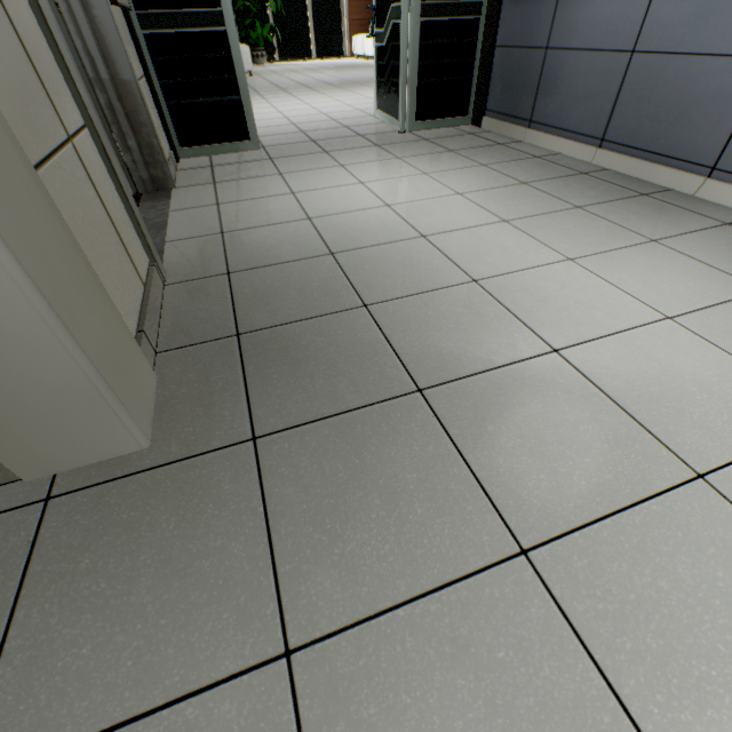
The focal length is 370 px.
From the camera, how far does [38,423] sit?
0.84 m

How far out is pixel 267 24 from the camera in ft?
38.2

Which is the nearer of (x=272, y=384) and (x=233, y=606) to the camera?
(x=233, y=606)

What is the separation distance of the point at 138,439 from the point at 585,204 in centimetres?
254

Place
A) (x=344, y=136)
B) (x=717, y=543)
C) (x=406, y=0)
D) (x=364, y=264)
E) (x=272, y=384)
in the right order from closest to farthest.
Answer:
(x=717, y=543) < (x=272, y=384) < (x=364, y=264) < (x=406, y=0) < (x=344, y=136)

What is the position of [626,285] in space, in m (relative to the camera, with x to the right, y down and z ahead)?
(1.07, -0.33, 1.51)

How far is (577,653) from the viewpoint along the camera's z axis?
643 millimetres

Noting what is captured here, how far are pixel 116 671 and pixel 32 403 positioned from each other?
0.57m

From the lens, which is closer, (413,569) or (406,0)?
(413,569)

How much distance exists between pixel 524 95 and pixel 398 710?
13.7ft

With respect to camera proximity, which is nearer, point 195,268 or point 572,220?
point 195,268

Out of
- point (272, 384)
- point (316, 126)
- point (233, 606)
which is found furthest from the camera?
point (316, 126)

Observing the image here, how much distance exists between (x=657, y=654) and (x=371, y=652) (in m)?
0.50

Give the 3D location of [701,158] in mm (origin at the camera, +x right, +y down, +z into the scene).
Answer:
(1971, -1219, 2148)

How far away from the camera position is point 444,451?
0.96 m

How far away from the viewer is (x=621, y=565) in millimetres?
743

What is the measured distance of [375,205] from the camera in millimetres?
2293

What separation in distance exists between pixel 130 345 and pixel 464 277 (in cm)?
128

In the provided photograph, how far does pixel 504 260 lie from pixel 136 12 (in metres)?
3.29

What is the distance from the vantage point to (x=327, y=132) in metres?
3.98

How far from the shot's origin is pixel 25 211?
71 cm

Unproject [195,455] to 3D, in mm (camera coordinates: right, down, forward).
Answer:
(-455, 239, 974)

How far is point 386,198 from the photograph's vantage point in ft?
7.80
